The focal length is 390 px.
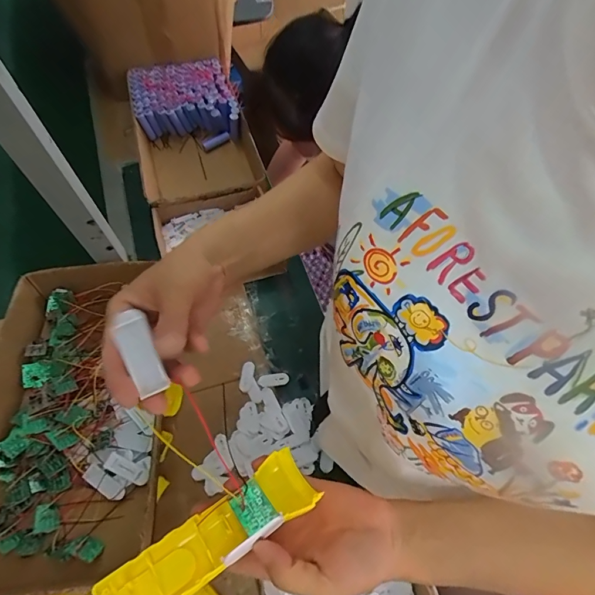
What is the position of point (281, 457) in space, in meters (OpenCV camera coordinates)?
(-0.013, 0.135, 0.332)

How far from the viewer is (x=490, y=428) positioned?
200 millimetres

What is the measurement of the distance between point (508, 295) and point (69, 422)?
0.55m

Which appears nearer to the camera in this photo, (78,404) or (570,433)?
(570,433)

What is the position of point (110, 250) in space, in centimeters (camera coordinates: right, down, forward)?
(-29.0, -7.3, 61.0)

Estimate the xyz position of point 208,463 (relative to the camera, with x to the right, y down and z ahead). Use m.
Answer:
(-0.128, 0.239, 0.567)

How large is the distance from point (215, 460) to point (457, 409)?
0.45 meters

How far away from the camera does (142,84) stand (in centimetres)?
80.2

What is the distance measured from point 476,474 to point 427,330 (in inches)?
3.23

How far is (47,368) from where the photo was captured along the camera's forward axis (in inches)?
22.28

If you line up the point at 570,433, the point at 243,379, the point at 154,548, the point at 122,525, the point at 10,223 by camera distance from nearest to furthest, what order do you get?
the point at 570,433, the point at 154,548, the point at 122,525, the point at 243,379, the point at 10,223

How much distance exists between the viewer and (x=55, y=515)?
1.551ft

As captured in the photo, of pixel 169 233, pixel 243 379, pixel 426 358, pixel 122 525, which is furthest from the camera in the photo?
pixel 169 233

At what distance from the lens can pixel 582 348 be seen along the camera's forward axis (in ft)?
0.57

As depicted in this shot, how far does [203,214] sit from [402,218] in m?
0.57

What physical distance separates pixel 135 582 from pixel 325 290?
0.70 m

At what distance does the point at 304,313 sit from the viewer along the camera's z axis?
69.4 cm

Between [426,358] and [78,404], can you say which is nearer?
[426,358]

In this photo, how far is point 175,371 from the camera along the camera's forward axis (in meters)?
0.27

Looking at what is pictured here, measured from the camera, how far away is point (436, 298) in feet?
0.74

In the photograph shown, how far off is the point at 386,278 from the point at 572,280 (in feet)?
0.32

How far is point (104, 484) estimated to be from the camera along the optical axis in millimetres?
493

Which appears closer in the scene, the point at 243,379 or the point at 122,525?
the point at 122,525
